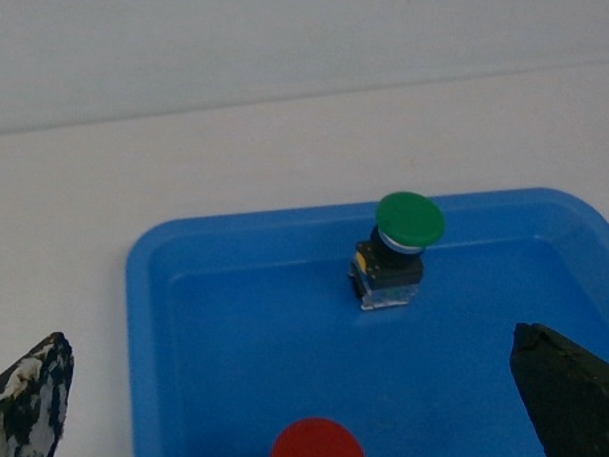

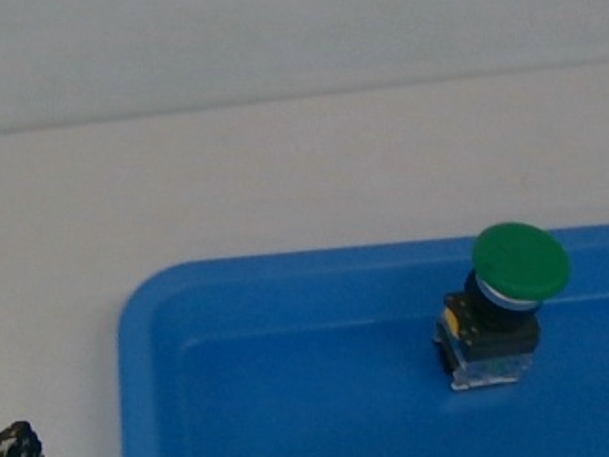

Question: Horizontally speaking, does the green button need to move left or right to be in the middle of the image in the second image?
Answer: left

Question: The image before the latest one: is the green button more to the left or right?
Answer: right

